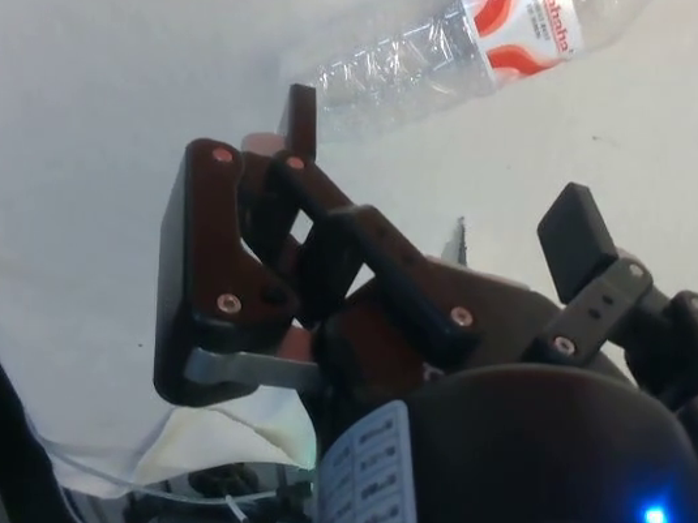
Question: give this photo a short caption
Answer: a black robot gripper reaches over a white surface near a clear plastic bottle.

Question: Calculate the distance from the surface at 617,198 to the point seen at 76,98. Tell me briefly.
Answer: Looks like 14.2 inches.

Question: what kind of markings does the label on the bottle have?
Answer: it's white with curvy red-orange shapes and red lettering.

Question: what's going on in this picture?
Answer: a dark mechanical gripper with jointed fingers is held above a pale surface, with a clear plastic bottle lying on its side at the top and a blue light glowing at the bottom right.

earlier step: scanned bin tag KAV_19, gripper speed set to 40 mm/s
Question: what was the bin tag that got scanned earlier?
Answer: KAV_19

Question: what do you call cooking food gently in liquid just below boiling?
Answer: simmering

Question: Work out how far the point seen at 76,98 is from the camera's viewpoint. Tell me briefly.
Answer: Maybe 19.2 inches.

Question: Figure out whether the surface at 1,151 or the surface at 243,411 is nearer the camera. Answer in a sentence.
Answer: The surface at 1,151 is closer.

